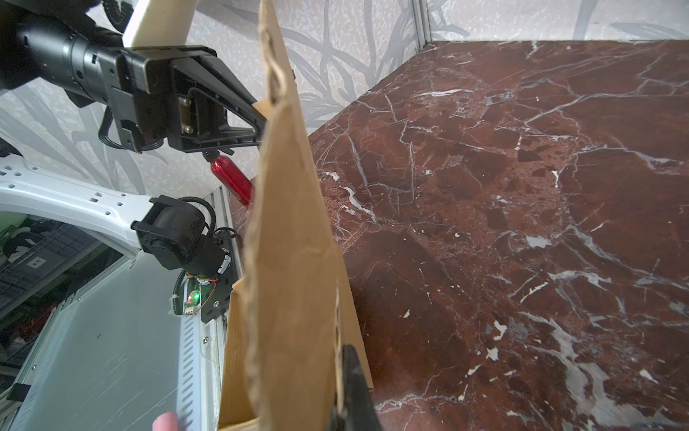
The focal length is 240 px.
measured depth of the point at column 388, row 239: 0.35 m
the point at column 580, row 130 distance from viewpoint: 0.32 m
the point at column 126, row 324 observed depth: 0.49 m
the point at column 415, row 188 z distance from camera: 0.38 m
